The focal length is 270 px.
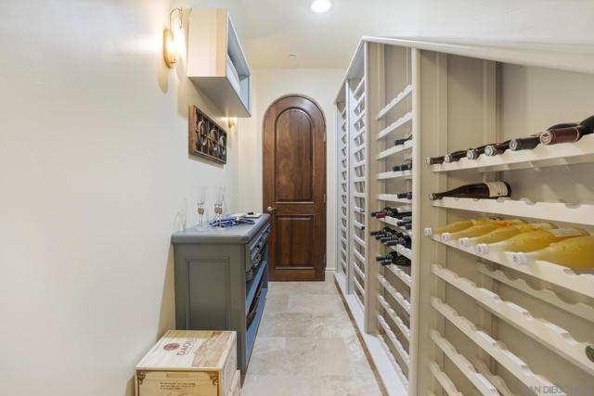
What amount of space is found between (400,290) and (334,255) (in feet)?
6.37

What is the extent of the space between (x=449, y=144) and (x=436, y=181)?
0.17m

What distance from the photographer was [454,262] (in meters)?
1.18

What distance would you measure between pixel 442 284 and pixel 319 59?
307cm

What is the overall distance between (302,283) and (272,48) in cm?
288

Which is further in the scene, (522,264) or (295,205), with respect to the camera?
(295,205)

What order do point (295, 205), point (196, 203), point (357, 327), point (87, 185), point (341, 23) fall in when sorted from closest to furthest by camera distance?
point (87, 185)
point (196, 203)
point (357, 327)
point (341, 23)
point (295, 205)

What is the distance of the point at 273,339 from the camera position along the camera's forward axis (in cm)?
216

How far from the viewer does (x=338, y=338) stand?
2182 mm

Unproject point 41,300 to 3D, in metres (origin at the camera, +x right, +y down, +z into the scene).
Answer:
(-0.70, 0.28, 0.75)

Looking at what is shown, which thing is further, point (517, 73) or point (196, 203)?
point (196, 203)

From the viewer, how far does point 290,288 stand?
3316mm

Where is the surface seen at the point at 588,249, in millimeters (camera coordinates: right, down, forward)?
(691, 121, 650)

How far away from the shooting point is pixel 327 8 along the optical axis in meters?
2.60

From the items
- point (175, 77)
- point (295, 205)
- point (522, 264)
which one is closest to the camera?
point (522, 264)

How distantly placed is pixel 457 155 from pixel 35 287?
1376 millimetres

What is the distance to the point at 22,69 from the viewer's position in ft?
2.32

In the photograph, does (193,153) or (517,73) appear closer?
(517,73)

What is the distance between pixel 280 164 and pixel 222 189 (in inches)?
62.1

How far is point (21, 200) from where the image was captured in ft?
2.30

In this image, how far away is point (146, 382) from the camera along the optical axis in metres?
1.12

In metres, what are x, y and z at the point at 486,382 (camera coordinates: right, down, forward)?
(0.61, 0.59, 0.88)

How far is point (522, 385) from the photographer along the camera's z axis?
0.99 m
